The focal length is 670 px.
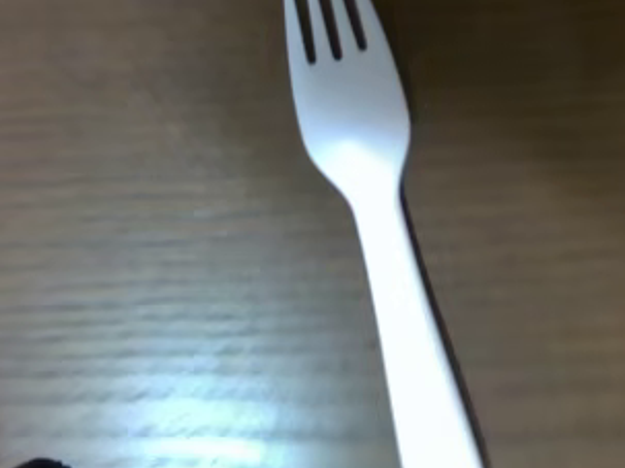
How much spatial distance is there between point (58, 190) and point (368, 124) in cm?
8.1

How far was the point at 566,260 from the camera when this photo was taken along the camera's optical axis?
0.558 ft

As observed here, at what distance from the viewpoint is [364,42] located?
16.4 cm

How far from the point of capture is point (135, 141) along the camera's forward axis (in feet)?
0.575

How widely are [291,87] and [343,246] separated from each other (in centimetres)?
4.2

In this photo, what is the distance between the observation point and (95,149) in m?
0.176

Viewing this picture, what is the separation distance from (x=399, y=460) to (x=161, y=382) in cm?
6.9

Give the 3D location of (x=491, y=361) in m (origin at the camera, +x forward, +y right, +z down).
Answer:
(0.176, 0.049, 0.035)

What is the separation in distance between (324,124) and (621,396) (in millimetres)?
109

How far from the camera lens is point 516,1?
16.2cm

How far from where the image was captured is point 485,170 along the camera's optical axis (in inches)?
6.64

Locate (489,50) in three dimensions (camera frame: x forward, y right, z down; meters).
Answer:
(0.164, 0.044, -0.045)

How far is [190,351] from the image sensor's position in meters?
0.182

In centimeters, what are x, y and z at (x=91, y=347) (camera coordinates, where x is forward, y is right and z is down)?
(18.5, -5.8, 3.1)

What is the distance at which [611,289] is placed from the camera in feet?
0.559

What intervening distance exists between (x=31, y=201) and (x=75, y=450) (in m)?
0.069

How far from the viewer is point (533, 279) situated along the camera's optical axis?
0.563 feet

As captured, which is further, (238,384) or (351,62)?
(238,384)

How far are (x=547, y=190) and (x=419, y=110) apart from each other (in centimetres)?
3.9
